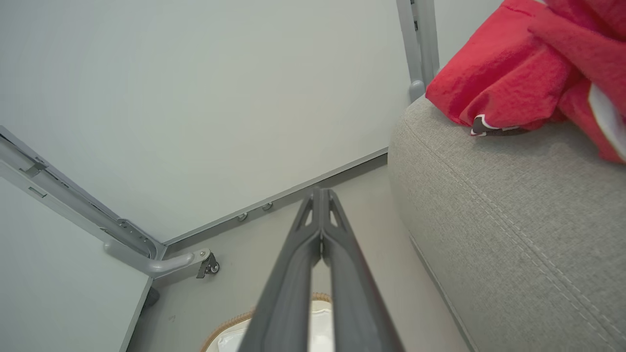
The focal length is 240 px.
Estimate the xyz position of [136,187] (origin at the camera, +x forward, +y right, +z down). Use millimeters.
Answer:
(693, -518, 36)

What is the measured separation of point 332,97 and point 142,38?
434mm

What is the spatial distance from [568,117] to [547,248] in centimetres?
10.1

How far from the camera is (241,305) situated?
24.59 inches

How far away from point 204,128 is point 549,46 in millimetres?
639

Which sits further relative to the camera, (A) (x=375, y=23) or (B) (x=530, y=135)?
(A) (x=375, y=23)

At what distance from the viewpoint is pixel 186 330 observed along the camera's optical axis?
0.640 meters

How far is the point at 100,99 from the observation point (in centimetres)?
53.9

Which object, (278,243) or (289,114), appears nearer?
(289,114)

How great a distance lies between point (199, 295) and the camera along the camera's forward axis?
0.711 metres

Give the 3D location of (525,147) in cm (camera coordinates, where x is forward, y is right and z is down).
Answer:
(20.7, 19.0, -2.4)

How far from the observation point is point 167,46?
1.634ft

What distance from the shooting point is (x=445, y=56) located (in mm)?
578

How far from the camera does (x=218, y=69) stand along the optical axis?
540mm

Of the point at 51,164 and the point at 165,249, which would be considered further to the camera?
the point at 165,249

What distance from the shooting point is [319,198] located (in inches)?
3.80

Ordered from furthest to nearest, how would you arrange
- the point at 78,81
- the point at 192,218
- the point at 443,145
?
the point at 192,218
the point at 78,81
the point at 443,145

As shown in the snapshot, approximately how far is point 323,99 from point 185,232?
64.8 centimetres

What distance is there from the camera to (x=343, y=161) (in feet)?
2.393

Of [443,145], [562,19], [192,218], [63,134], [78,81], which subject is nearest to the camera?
[562,19]

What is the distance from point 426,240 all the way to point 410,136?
0.144 metres

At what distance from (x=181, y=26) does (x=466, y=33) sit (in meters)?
0.639

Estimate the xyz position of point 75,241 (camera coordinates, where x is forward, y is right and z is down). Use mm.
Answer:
(571, -594, 167)
